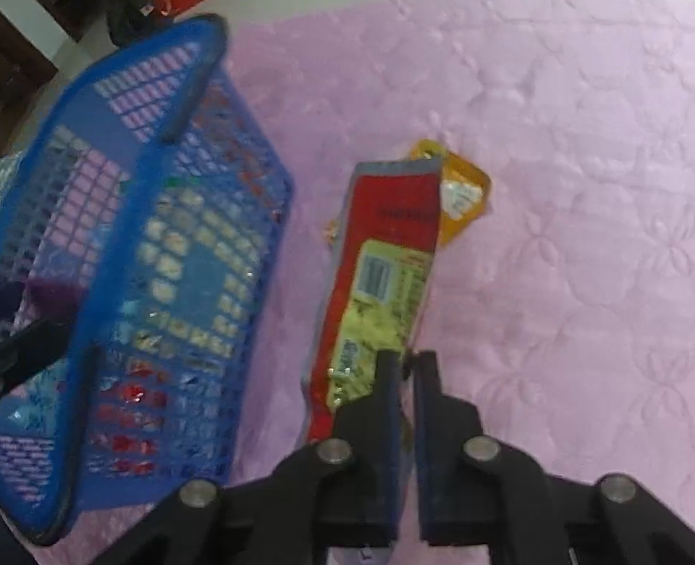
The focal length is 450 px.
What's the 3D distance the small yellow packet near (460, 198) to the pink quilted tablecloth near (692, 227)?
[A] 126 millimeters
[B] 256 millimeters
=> [A]
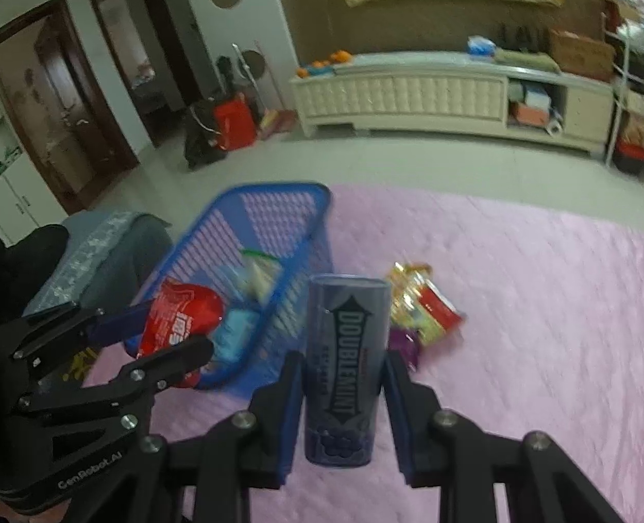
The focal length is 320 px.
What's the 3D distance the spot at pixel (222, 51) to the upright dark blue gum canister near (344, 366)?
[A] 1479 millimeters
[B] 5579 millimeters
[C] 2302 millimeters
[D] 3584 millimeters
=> [C]
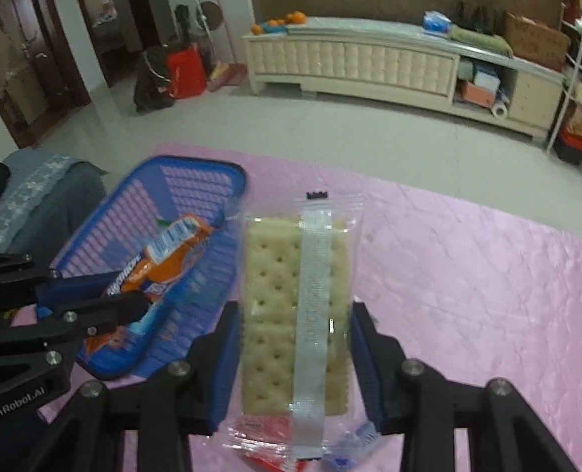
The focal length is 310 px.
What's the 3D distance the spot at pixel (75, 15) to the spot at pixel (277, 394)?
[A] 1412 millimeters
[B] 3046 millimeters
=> [B]
